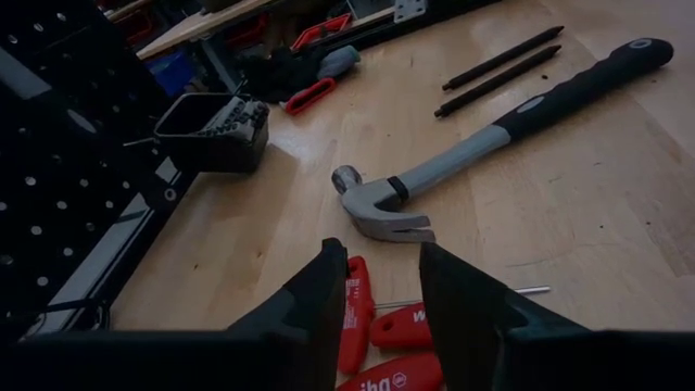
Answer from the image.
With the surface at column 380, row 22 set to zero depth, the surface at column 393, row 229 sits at -34.8 centimeters.
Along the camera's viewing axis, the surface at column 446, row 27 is 51.7 centimeters out.
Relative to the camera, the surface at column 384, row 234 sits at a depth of 25.8 centimeters.
